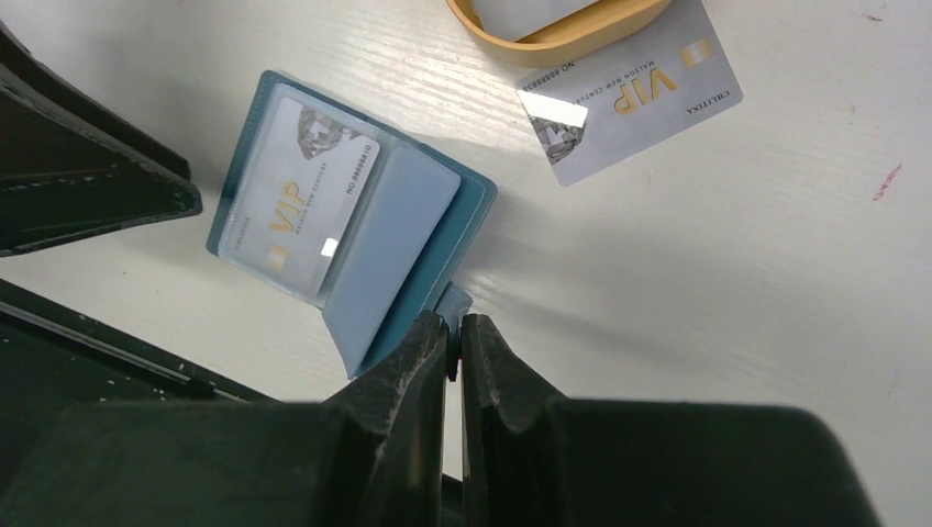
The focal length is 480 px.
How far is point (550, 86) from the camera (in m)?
0.217
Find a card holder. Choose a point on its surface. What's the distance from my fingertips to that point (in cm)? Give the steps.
Where the fingertips would meet: pixel (454, 319), depth ≈ 14.9 cm
Card holder: pixel (389, 257), depth ≈ 23.4 cm
Ahead = object depth - fingertip depth = 23.4 - 14.9 = 8.5 cm
Right of the fingertips ≈ -3.3 cm
Down from the fingertips ≈ -2.0 cm
Total distance = √(ahead² + right² + down²) = √(8.5² + (-3.3)² + (-2.0)²) = 9.3 cm
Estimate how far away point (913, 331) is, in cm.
20.4
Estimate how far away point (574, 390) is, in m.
0.239
